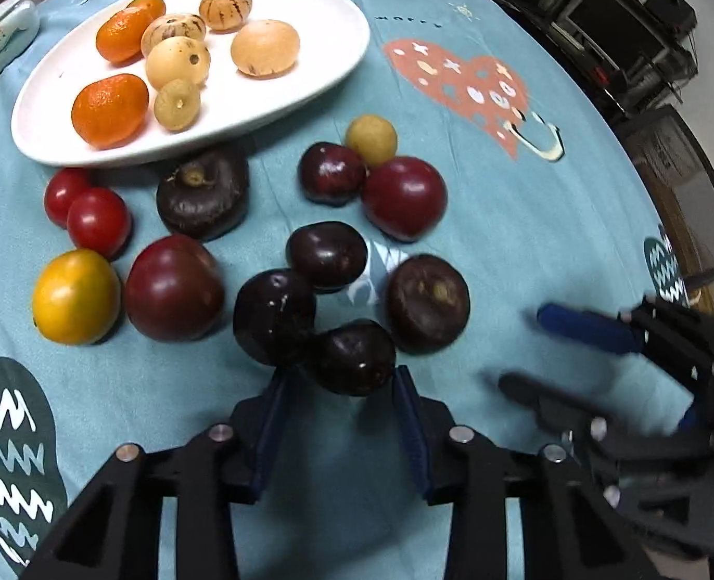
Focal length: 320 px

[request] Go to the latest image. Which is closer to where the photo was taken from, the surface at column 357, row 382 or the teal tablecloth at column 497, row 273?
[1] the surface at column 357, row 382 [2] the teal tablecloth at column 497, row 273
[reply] [1]
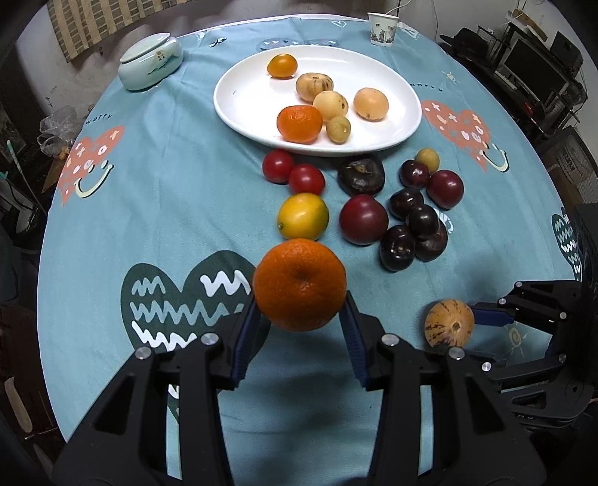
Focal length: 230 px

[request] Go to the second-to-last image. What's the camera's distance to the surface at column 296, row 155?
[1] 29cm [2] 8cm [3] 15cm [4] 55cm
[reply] [3]
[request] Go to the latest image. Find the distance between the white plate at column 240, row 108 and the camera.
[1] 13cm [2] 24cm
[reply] [2]
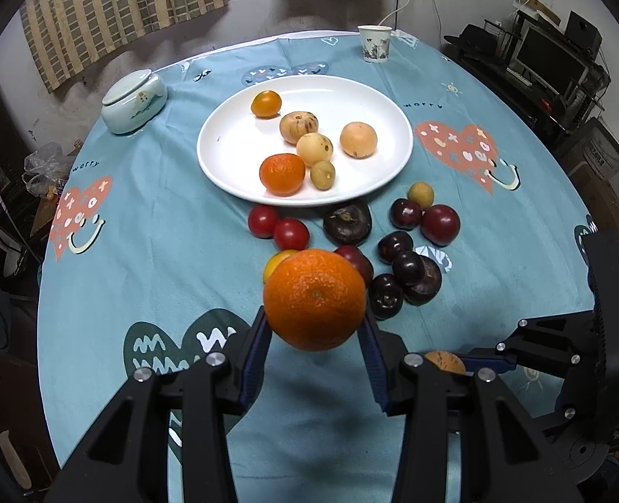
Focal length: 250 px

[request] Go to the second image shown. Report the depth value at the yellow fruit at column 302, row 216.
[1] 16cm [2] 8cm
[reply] [1]
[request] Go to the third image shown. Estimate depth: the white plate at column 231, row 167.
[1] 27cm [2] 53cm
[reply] [1]
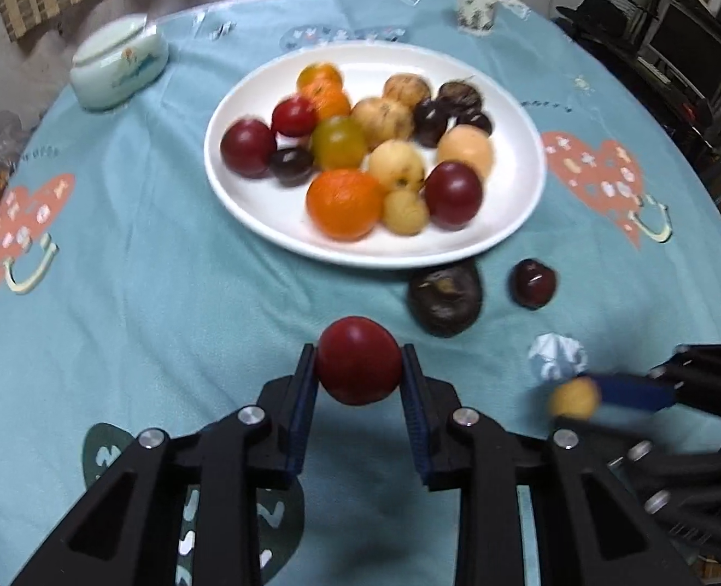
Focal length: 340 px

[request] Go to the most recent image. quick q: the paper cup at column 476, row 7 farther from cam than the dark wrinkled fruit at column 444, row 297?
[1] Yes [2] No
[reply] [1]
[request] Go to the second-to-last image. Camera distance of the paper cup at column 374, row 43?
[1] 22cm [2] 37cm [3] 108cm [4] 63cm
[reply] [2]
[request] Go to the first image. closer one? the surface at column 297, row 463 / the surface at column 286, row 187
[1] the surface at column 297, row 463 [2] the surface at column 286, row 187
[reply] [1]
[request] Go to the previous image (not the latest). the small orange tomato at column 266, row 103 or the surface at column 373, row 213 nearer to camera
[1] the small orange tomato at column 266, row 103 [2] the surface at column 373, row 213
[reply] [2]
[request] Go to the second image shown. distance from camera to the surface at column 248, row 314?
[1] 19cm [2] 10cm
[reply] [2]
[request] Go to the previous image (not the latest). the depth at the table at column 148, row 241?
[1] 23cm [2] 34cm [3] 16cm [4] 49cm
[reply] [1]
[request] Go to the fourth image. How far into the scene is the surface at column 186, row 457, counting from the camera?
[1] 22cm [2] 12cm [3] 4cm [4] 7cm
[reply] [4]
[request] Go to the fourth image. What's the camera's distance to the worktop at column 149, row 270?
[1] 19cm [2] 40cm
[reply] [1]
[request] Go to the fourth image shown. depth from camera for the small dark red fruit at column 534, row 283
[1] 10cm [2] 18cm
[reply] [2]
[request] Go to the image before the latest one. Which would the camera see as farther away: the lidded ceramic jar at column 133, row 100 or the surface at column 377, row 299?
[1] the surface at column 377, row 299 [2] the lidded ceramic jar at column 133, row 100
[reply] [2]
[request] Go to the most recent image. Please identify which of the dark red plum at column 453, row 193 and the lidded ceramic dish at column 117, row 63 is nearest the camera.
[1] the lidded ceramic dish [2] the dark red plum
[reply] [2]
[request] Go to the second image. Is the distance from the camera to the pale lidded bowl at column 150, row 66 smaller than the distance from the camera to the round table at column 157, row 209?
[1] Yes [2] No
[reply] [2]
